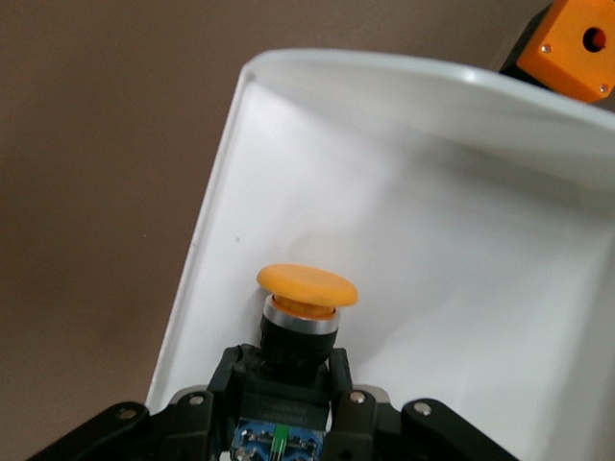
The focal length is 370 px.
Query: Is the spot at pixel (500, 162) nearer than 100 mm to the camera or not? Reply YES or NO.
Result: NO
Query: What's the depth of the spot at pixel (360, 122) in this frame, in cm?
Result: 15.7 cm
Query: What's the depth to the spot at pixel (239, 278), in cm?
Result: 16.1 cm
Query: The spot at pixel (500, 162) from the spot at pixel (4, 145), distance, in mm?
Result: 426 mm
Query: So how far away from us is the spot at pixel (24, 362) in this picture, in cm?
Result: 36.7 cm
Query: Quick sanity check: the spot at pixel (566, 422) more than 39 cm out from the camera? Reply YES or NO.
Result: NO
